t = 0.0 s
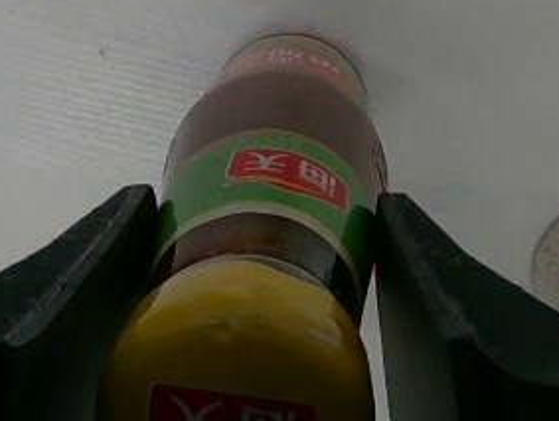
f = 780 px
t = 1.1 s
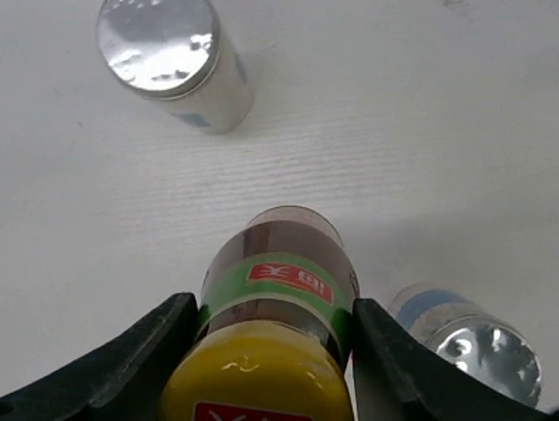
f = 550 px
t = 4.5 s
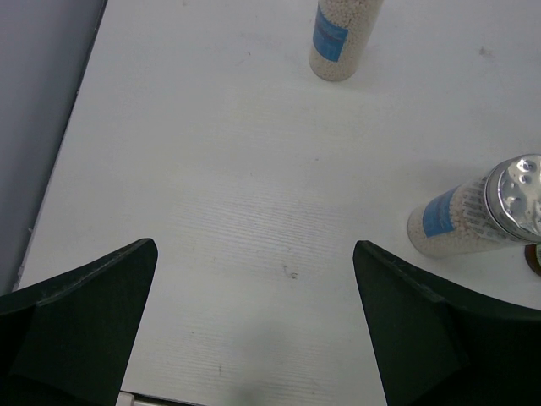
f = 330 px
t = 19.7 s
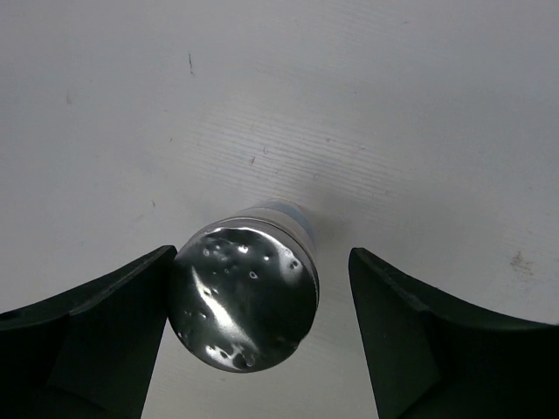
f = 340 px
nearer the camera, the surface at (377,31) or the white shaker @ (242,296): white shaker @ (242,296)
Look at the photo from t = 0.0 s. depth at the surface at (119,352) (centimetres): 9
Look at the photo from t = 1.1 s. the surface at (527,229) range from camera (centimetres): 40
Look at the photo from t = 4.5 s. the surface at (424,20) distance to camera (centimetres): 40
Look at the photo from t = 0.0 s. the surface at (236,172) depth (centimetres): 12
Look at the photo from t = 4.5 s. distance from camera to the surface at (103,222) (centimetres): 36
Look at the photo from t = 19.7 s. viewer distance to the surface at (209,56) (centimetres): 27
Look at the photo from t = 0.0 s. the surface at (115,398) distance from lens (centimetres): 9
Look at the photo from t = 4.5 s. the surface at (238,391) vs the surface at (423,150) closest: surface at (238,391)
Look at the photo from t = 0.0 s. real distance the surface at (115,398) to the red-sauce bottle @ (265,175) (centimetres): 4
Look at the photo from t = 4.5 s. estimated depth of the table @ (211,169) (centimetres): 37
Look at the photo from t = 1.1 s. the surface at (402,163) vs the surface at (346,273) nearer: surface at (346,273)
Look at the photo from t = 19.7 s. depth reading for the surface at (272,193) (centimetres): 27
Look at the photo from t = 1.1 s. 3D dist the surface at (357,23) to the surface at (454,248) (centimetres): 18
